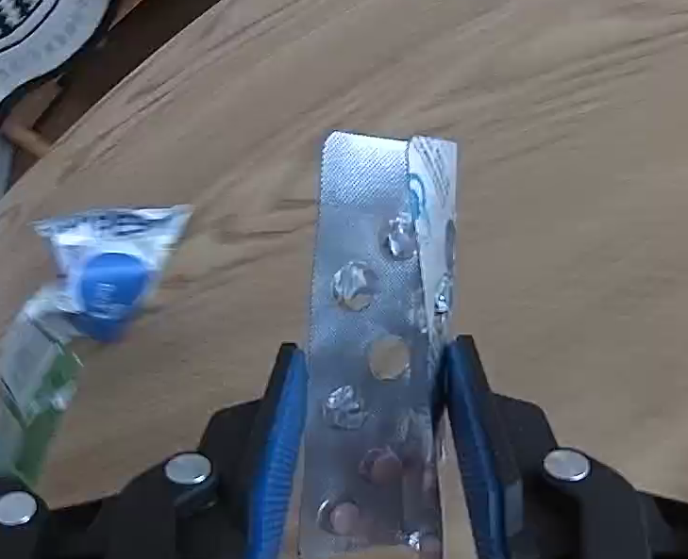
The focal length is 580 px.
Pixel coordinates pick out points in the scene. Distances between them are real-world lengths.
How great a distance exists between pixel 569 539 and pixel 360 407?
0.165 ft

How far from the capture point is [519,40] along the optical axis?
0.239 metres

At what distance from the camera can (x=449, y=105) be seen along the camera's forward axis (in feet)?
0.815

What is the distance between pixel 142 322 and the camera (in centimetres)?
31.7

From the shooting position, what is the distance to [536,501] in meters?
0.075

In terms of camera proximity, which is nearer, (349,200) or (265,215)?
(349,200)

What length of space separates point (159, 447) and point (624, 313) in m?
0.223

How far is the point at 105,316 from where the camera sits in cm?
29.1

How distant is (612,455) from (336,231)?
119 mm

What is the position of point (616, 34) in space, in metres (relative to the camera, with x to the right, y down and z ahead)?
(0.116, -0.103, 0.211)

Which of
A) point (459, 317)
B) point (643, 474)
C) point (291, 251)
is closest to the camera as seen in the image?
point (643, 474)

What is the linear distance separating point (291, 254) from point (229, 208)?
0.058 meters

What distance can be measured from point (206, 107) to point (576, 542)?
1.133 feet

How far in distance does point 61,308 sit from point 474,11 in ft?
0.844

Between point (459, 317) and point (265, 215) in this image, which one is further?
point (265, 215)

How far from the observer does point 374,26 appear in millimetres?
295

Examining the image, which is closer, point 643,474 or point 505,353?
point 643,474

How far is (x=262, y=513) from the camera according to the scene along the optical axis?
0.255ft

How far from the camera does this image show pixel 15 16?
3.007 feet

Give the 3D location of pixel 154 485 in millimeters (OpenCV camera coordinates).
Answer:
(-28, 31, 79)

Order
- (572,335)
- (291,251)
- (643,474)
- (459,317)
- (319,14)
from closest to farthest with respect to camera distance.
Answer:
1. (643,474)
2. (572,335)
3. (459,317)
4. (291,251)
5. (319,14)

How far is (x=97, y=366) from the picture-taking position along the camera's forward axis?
12.92 inches

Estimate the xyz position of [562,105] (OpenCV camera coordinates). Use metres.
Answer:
(0.089, -0.070, 0.216)
